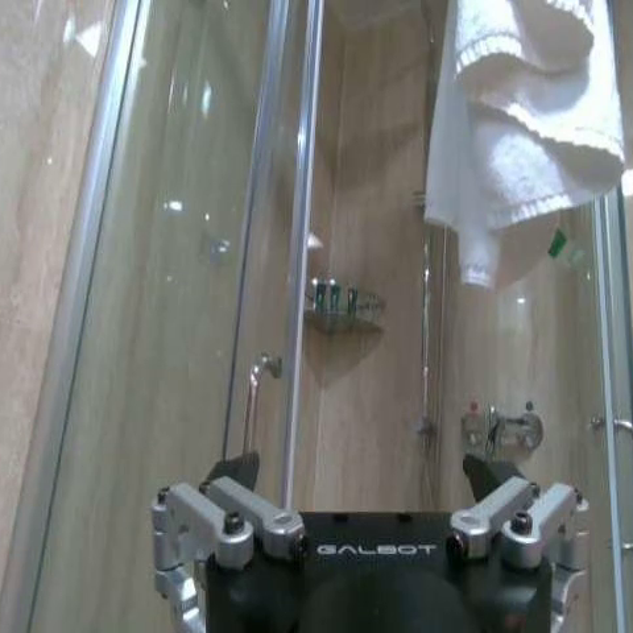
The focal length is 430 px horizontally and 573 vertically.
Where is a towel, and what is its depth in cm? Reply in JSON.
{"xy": [528, 131], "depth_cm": 50.2}
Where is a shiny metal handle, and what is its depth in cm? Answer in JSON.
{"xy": [267, 363], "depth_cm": 53.9}
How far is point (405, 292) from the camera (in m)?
1.379
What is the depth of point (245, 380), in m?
0.533
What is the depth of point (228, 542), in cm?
11.5
